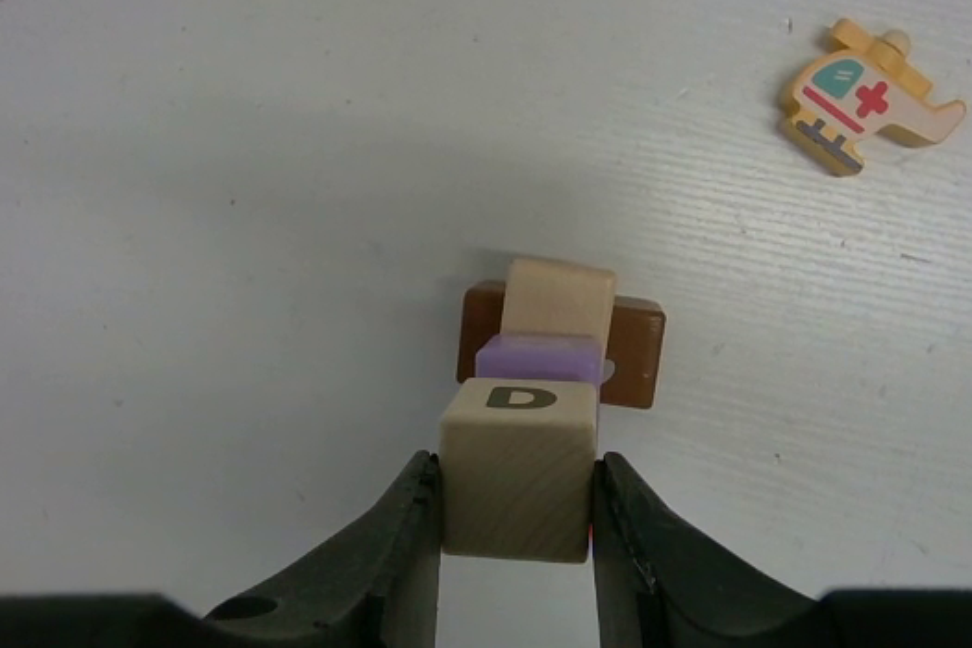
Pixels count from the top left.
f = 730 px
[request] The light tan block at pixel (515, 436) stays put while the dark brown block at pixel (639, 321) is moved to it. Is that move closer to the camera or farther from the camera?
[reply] Closer.
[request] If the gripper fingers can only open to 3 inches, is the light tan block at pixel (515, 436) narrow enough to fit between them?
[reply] Yes.
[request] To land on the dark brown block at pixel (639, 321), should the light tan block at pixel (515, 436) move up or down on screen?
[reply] Up.
